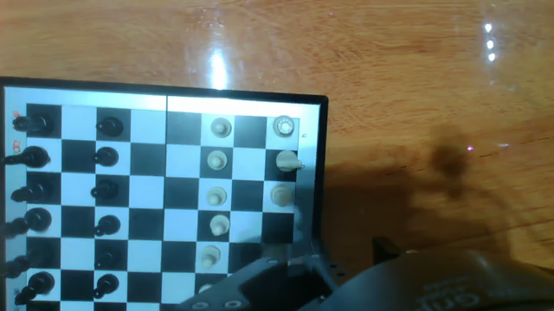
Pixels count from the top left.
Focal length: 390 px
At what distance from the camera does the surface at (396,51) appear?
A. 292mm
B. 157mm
A. 292mm
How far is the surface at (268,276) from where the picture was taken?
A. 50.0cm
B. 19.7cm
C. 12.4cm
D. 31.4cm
C. 12.4cm
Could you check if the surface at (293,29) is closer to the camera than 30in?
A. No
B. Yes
B. Yes
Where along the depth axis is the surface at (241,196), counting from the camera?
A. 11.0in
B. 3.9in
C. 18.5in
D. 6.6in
A. 11.0in
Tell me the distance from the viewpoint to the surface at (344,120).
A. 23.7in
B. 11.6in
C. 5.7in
B. 11.6in
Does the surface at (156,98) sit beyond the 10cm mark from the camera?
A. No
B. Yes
B. Yes
